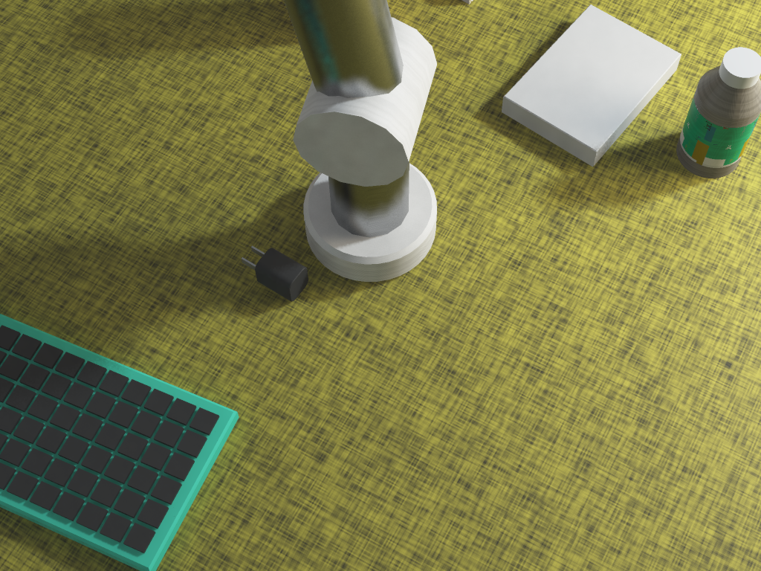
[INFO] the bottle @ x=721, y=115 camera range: 89.9 centimeters
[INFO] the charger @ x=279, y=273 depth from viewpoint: 89.4 centimeters
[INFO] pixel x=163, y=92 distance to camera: 102.0 centimeters
